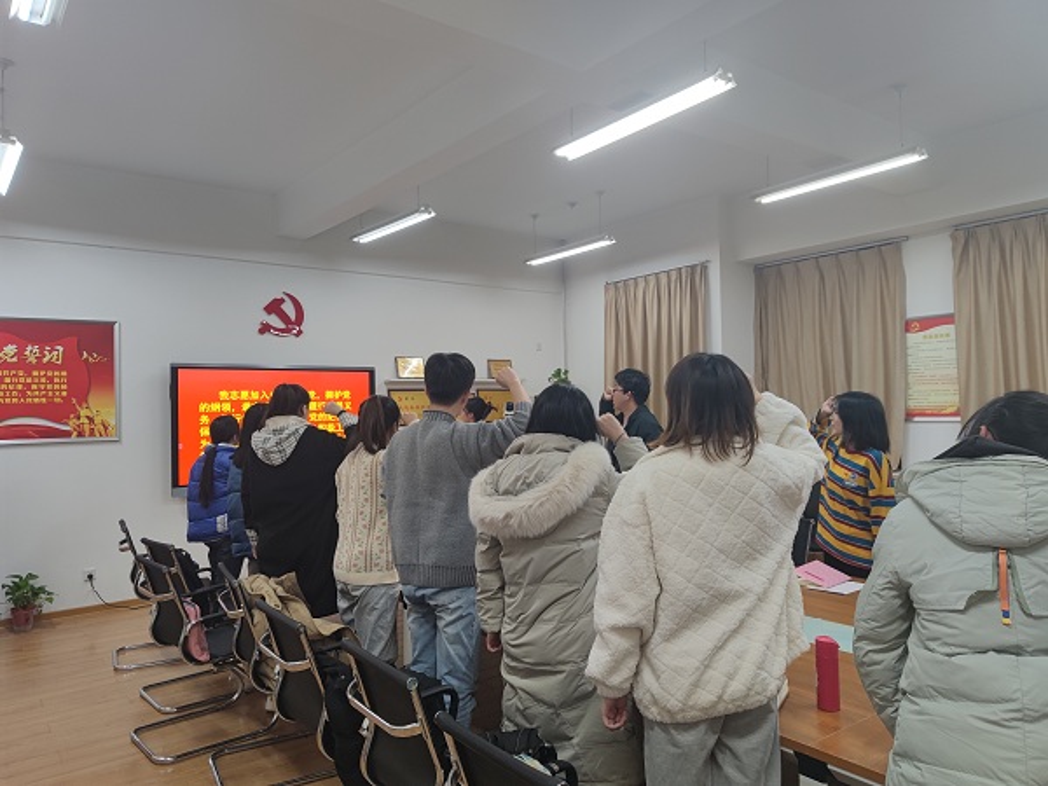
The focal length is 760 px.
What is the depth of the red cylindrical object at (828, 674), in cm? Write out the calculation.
Endpoints: (826, 636), (828, 713)
Real span ≈ 20.1 cm
Span in the image = √((828 − 826)² + (713 − 636)²) = 77 px
Depth = focal length × real span ÷ span in the image = 760 × 20.1 ÷ 77 = 198.4 cm
